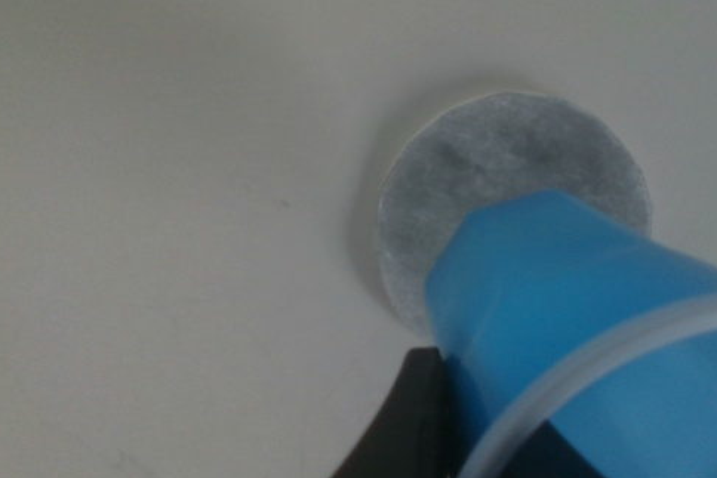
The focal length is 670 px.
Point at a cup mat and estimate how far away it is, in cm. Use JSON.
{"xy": [482, 147], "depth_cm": 20.8}
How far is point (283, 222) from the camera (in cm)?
21.3
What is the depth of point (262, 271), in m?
0.214
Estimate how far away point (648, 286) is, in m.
0.199
